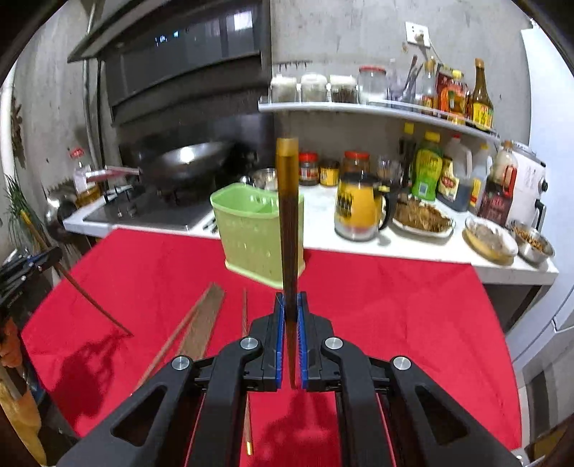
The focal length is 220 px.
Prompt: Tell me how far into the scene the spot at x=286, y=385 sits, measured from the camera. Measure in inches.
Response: That's 8.8 inches.

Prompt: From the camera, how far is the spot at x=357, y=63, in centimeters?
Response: I'd estimate 52.4 centimeters.

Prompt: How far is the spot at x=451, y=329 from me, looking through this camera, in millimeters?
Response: I'd say 256 millimeters.

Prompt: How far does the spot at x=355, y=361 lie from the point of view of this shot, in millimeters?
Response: I'd say 61 millimeters.

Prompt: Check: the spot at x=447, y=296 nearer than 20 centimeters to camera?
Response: nope

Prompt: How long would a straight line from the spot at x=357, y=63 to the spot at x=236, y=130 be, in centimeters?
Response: The distance is about 51.6 centimeters.

